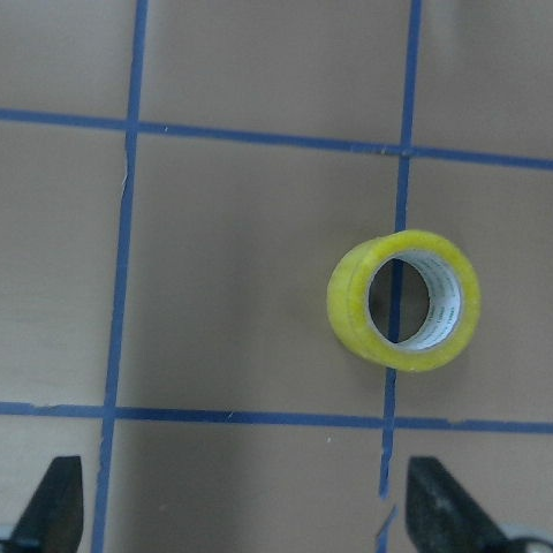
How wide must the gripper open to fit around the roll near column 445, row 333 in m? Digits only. 0.107
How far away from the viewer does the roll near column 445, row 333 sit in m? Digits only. 0.374
